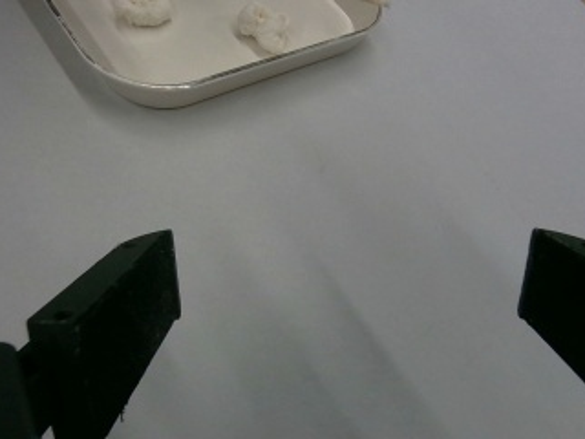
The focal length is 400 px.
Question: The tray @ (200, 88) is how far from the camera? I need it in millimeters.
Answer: It's about 155 mm away.

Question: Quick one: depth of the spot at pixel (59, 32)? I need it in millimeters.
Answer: 171 mm from the camera.

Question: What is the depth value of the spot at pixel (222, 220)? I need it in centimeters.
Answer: 14.6 cm.

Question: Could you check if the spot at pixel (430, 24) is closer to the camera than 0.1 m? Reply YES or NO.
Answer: NO

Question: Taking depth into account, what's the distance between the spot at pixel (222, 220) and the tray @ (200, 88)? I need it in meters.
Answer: 0.053 m or so.

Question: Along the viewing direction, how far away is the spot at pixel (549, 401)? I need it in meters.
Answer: 0.140 m from the camera.

